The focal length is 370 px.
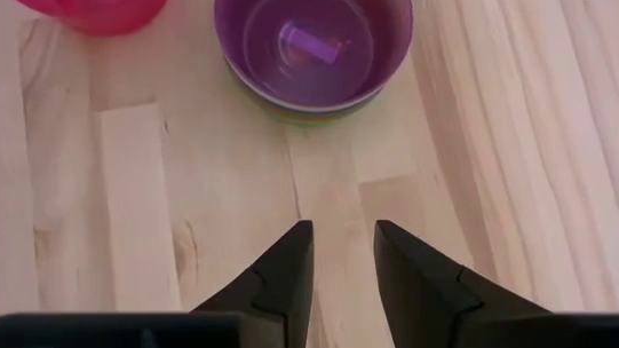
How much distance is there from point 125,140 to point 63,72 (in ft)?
0.23

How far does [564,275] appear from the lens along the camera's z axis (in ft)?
0.95

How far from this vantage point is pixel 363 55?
27.5cm

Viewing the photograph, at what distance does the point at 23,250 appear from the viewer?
255mm

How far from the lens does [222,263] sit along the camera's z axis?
26.6 cm

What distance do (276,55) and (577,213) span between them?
27.2 cm

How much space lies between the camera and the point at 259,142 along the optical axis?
0.28 meters

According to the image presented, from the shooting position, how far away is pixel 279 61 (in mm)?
273

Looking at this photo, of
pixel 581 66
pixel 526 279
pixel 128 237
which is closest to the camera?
pixel 128 237

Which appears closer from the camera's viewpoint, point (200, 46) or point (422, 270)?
point (422, 270)

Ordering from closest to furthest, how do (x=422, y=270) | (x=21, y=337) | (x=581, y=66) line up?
(x=21, y=337), (x=422, y=270), (x=581, y=66)

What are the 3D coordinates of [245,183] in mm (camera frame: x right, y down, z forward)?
(-47, 7, 276)

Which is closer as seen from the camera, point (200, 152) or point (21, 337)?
point (21, 337)

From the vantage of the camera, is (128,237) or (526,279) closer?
(128,237)

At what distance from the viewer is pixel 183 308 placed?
0.852ft

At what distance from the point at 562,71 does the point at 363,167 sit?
7.81 inches

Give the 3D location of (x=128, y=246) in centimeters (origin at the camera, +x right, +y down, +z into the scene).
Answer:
(-12.7, 5.1, 26.2)

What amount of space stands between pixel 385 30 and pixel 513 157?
14.8 cm

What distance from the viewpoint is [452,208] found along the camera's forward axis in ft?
0.94

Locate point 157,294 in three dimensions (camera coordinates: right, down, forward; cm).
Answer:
(-10.6, 8.4, 25.9)

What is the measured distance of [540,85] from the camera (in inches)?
12.22

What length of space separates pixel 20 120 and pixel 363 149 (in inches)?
9.96

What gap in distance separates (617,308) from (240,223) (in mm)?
304
